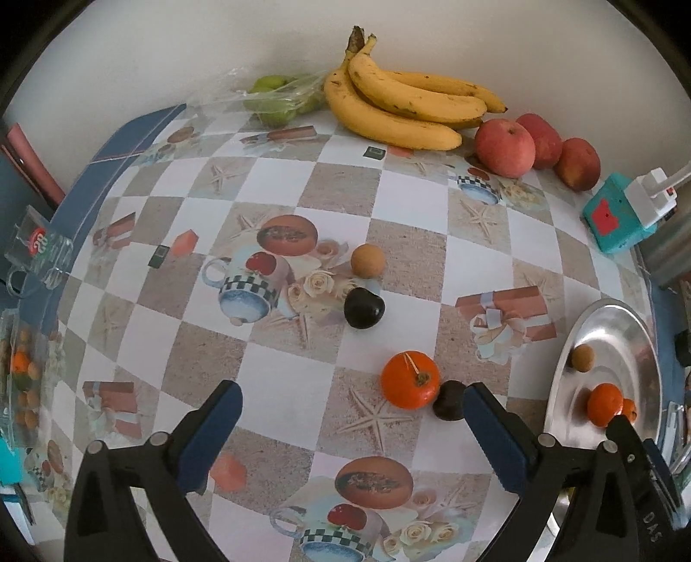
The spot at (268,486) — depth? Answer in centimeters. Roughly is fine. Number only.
15

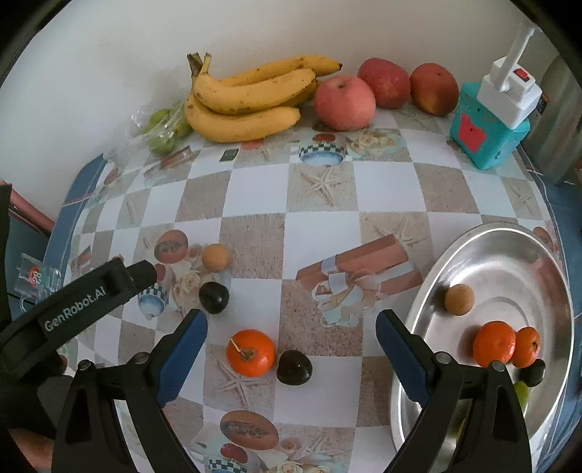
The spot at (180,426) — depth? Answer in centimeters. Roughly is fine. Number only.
15

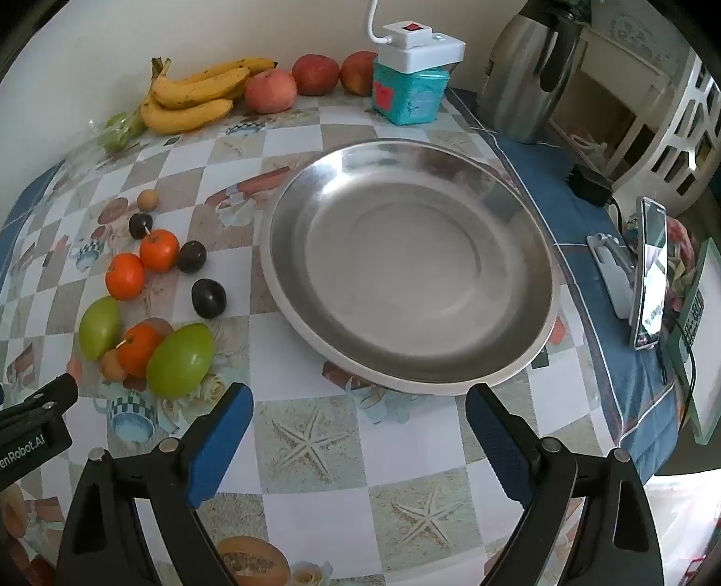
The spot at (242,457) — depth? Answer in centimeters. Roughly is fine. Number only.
15

